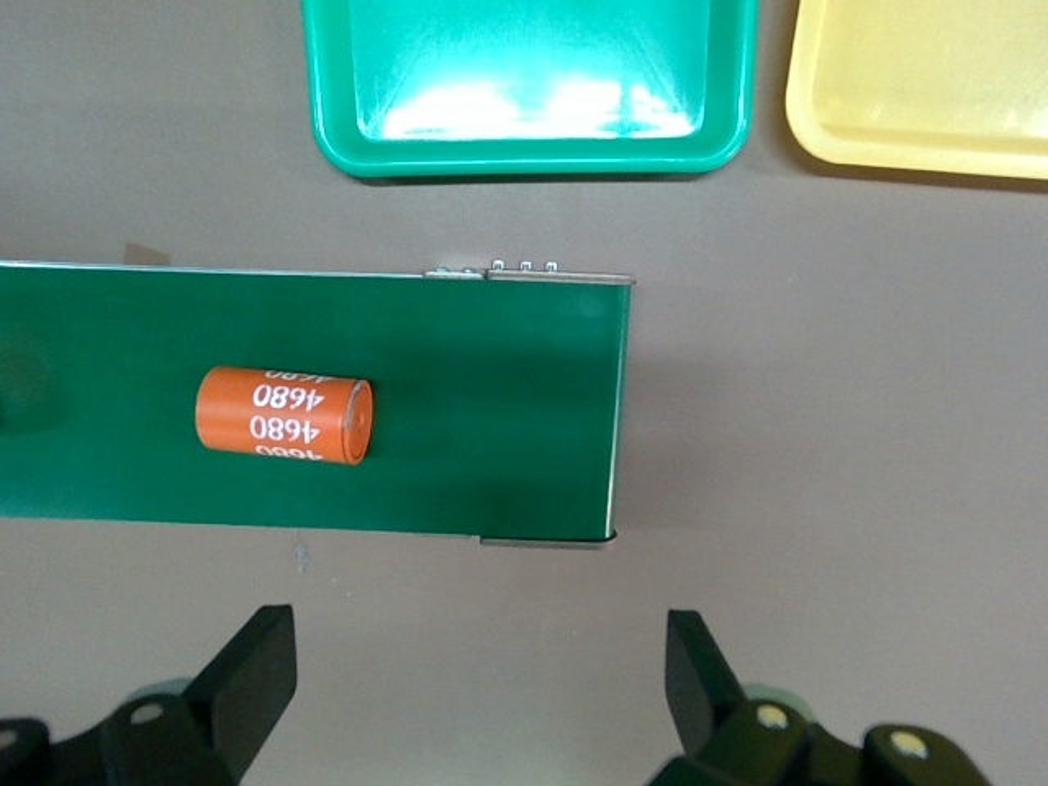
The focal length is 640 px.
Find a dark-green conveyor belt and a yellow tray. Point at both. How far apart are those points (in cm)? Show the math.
Dark-green conveyor belt: at (460, 328), depth ≈ 34.5 cm
Yellow tray: at (916, 82), depth ≈ 37.2 cm
Difference in the image plane ≈ 30.5 cm
Depth difference = 37.2 − 34.5 = 2.7 cm
Distance = √(difference in the image plane² + depth difference²) = √(30.5² + 2.7²) = 30.6 cm
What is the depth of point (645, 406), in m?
0.42
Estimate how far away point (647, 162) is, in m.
0.37
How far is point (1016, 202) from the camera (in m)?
0.39
